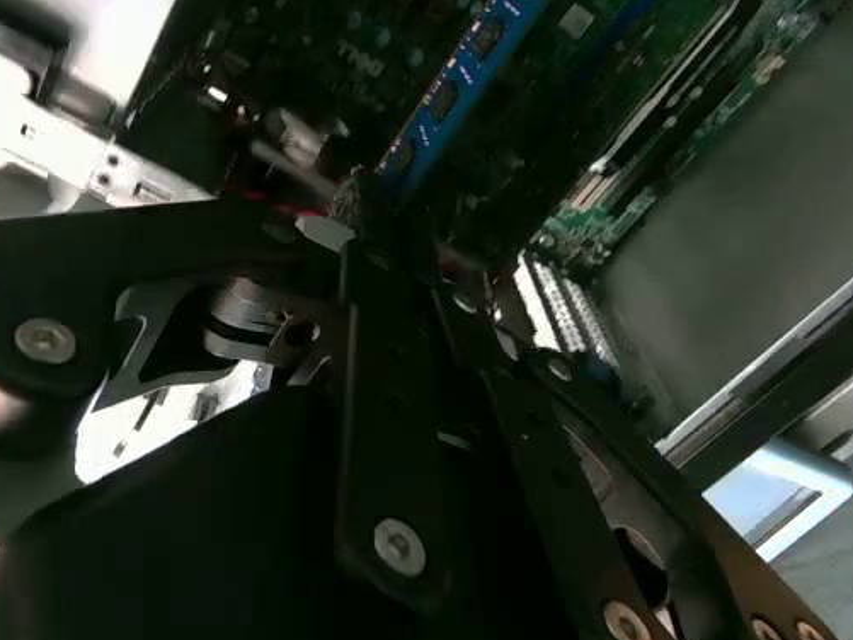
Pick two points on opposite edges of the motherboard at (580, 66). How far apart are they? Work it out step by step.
Real span ≈ 27.6 cm
Edges: (217, 66), (784, 66)
Span in pixels = 784 - 217 = 567 px
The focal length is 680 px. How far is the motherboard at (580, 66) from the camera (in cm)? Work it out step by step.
Distance = focal length × real span / span in pixels = 680 × 27.6 / 567 = 33.1 cm
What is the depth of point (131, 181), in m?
0.210
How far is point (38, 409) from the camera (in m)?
0.071
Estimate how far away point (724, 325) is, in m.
0.294
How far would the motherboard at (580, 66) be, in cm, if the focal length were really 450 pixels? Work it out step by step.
Distance = focal length × real span / span in pixels = 450 × 27.6 / 567 = 21.9 cm
